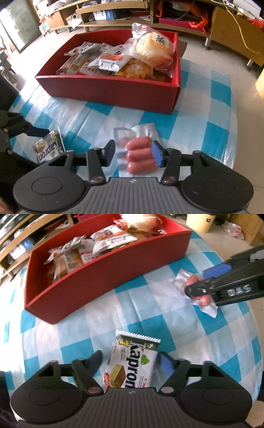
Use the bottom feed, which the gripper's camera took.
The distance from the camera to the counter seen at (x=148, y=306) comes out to 18.1 centimeters.
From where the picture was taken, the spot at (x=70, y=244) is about 16.0 centimeters away.
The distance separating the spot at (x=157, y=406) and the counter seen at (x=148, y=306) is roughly 15.0 centimeters.
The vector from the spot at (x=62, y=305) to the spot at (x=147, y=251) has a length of 14.3 centimeters.
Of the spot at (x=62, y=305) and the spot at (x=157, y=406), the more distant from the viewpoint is the spot at (x=62, y=305).
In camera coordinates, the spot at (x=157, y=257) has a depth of 17.2 centimeters.
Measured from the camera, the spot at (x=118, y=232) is 17.0 centimeters away.
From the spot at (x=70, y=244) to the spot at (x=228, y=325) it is 30.7 centimeters.
